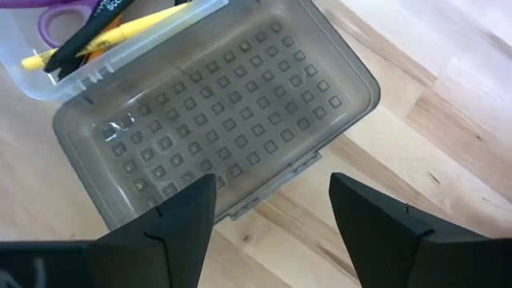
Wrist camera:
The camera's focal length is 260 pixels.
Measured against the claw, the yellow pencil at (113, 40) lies left.
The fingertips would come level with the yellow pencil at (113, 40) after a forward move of 114 millimetres.
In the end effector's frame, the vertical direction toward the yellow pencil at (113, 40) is up.
